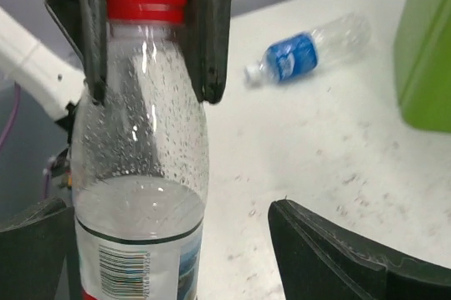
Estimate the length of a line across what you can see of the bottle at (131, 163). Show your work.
Physical span ≈ 5.5 cm
Edge pixels: (71, 163), (207, 163)
Apparent span = 207 − 71 = 136 px
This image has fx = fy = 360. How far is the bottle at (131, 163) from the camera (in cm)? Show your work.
Distance from the camera = focal length × physical span ÷ apparent span = 360 × 5.5 ÷ 136 = 14.6 cm
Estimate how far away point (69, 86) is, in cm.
48.6
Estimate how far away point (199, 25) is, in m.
0.13
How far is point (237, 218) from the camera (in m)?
0.52
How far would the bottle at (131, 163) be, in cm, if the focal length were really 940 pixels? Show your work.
Distance from the camera = focal length × physical span ÷ apparent span = 940 × 5.5 ÷ 136 = 38.0 cm
